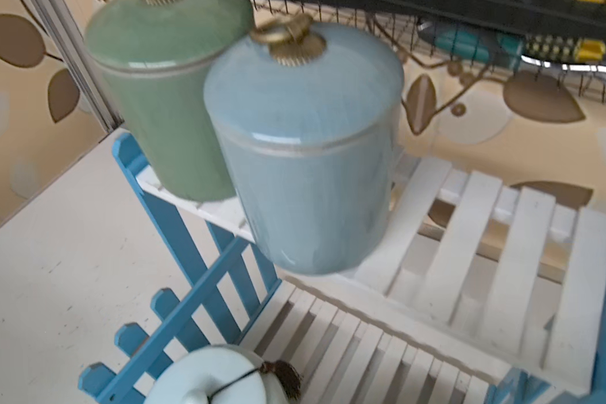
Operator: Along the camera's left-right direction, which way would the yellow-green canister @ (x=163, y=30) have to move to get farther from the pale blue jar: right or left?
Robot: left
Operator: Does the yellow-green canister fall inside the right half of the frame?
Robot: no
